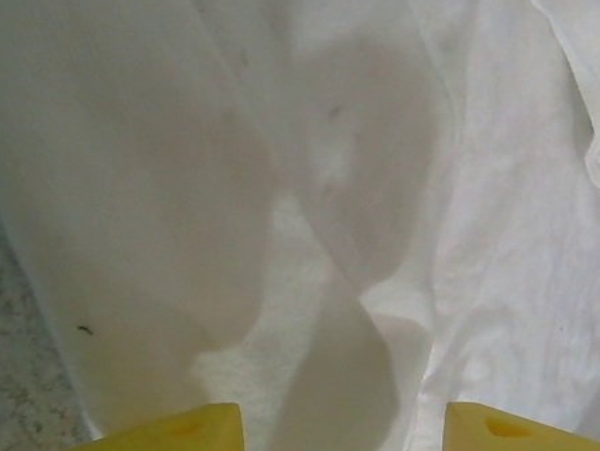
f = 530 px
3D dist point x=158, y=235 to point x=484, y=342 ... 14.1 cm.
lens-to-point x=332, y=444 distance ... 13.4 cm.
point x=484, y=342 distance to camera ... 18.5 cm.
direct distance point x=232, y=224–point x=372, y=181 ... 3.5 cm.
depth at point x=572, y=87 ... 15.4 cm.
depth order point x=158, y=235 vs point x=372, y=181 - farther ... Point x=372, y=181.
